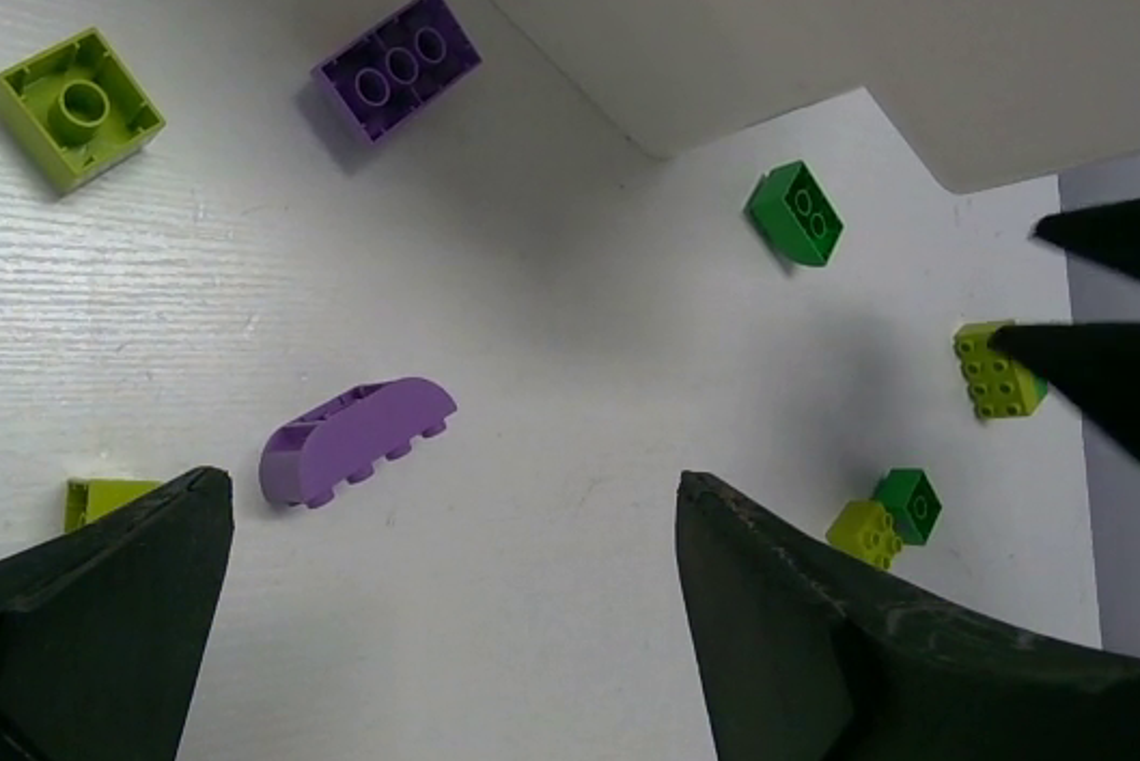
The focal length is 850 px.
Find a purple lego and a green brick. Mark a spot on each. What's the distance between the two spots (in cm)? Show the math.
Purple lego: at (330, 445), depth ≈ 26.0 cm
Green brick: at (72, 104), depth ≈ 24.0 cm
Gap in the image plane ≈ 12.1 cm
Depth gap = 26.0 − 24.0 = 2.0 cm
Distance = √(gap in the image plane² + depth gap²) = √(12.1² + 2.0²) = 12.3 cm
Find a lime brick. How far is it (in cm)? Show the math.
Position in the image: (863, 531)
Edge pixels: (838, 515), (900, 546)
Apparent span = √((900 − 838)² + (546 − 515)²) = 69 px
True span ≈ 3.7 cm
Distance = focal length × true span / apparent span = 850 × 3.7 / 69 = 45.6 cm
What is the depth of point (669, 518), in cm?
39.0
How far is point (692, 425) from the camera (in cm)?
40.4
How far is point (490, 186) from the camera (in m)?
0.344
